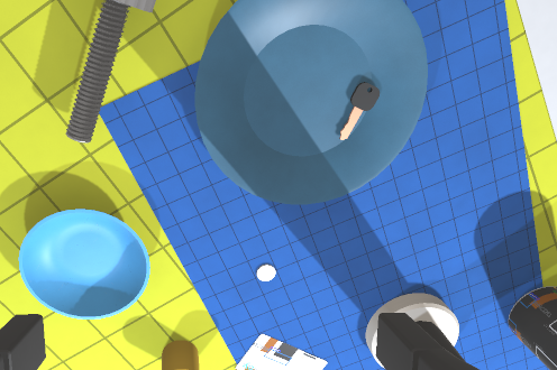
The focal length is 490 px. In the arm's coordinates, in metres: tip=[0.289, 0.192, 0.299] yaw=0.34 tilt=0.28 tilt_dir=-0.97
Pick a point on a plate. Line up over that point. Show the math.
Plate: pixel (308, 82)
Spot straight below the gripper: (185, 125)
Error right in the picture ≈ 0.097 m
Error up in the picture ≈ 0.032 m
Picture right, in the arm's axes = (cos(yaw), sin(yaw)) = (cos(0.34), sin(0.34)) = (0.943, 0.333)
Picture up, in the arm's axes = (-sin(yaw), cos(yaw)) = (-0.333, 0.943)
Move = error right × picture right + error up × picture up = 0.097 × (0.943, 0.333) + 0.032 × (-0.333, 0.943) = (0.081, 0.062) m
New position = tip + move = (0.289, 0.192) + (0.081, 0.062) = (0.370, 0.254) m
Distance to move = √(0.081² + 0.062²) = 0.102 m
Lined up already (within 0.02 m)? 0.102 ≥ 0.02, so no
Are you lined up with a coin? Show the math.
Coin: pixel (265, 273)
Spot straight below the gripper: (185, 125)
Error right in the picture ≈ 0.072 m
Error up in the picture ≈ -0.143 m
Picture right, in the arm's axes = (cos(yaw), sin(yaw)) = (cos(0.34), sin(0.34)) = (0.943, 0.333)
Picture up, in the arm's axes = (-sin(yaw), cos(yaw)) = (-0.333, 0.943)
Move = error right × picture right + error up × picture up = 0.072 × (0.943, 0.333) + (-0.143) × (-0.333, 0.943) = (0.116, -0.111) m
New position = tip + move = (0.289, 0.192) + (0.116, -0.111) = (0.405, 0.081) m
Distance to move = √(0.116² + (-0.111)²) = 0.161 m
Lined up (within 0.02 m)? 0.161 ≥ 0.02, so no
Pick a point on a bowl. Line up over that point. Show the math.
Bowl: pixel (84, 264)
Spot straight below the gripper: (185, 125)
Error right in the picture ≈ -0.095 m
Error up in the picture ≈ -0.124 m
Picture right, in the arm's axes = (cos(yaw), sin(yaw)) = (cos(0.34), sin(0.34)) = (0.943, 0.333)
Picture up, in the arm's axes = (-sin(yaw), cos(yaw)) = (-0.333, 0.943)
Move = error right × picture right + error up × picture up = -0.095 × (0.943, 0.333) + (-0.124) × (-0.333, 0.943) = (-0.048, -0.149) m
New position = tip + move = (0.289, 0.192) + (-0.048, -0.149) = (0.241, 0.043) m
Distance to move = √((-0.048)² + (-0.149)²) = 0.157 m
Lined up already (within 0.02 m)? 0.157 ≥ 0.02, so no
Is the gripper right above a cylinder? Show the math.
Cylinder: pixel (180, 369)
Spot straight below the gripper: (185, 125)
Error right in the picture ≈ -0.012 m
Error up in the picture ≈ -0.221 m
Picture right, in the arm's axes = (cos(yaw), sin(yaw)) = (cos(0.34), sin(0.34)) = (0.943, 0.333)
Picture up, in the arm's axes = (-sin(yaw), cos(yaw)) = (-0.333, 0.943)
Move = error right × picture right + error up × picture up = -0.012 × (0.943, 0.333) + (-0.221) × (-0.333, 0.943) = (0.062, -0.212) m
New position = tip + move = (0.289, 0.192) + (0.062, -0.212) = (0.351, -0.020) m
Distance to move = √(0.062² + (-0.212)²) = 0.221 m
Lined up (within 0.02 m)? 0.221 ≥ 0.02, so no
